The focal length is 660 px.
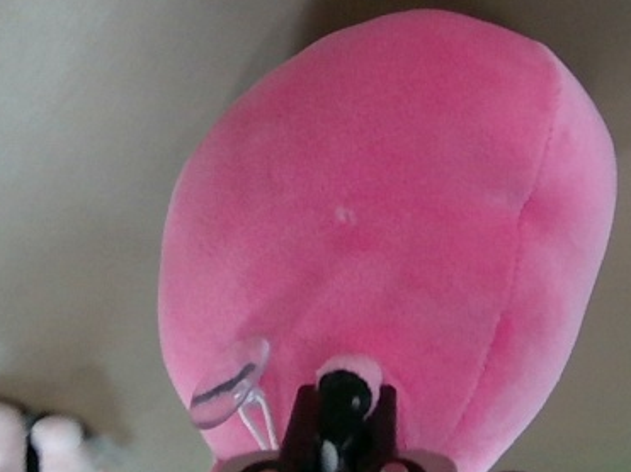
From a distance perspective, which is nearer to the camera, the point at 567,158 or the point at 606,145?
the point at 567,158

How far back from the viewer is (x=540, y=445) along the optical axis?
56.0 centimetres

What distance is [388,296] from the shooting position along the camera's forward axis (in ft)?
0.528

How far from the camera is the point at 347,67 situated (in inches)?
7.57

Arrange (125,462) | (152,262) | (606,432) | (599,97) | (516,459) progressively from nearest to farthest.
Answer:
(599,97) → (152,262) → (606,432) → (516,459) → (125,462)

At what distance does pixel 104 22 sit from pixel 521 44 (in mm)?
179

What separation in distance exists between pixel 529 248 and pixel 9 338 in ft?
1.495

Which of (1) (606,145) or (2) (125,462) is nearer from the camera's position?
(1) (606,145)

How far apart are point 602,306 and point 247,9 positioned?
277mm

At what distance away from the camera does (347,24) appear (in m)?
0.267

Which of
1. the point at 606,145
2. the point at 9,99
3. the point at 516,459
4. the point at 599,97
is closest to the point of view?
the point at 606,145

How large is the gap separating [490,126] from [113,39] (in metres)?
0.186

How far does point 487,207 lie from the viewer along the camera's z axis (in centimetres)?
17.2

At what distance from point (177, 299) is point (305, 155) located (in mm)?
55

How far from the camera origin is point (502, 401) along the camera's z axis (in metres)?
0.162

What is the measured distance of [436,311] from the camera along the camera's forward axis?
0.523ft

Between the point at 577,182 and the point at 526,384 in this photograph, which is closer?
the point at 526,384

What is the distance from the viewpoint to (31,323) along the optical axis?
49.9 cm

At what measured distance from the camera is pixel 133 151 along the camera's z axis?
34.6cm

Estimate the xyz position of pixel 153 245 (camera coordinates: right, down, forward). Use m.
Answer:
(-0.095, 0.005, 0.405)

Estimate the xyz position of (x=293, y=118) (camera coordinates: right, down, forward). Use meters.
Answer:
(-0.006, -0.034, 0.189)

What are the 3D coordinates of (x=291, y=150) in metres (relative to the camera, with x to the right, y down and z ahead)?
(-0.006, -0.024, 0.184)

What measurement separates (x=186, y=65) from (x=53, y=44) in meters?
0.059
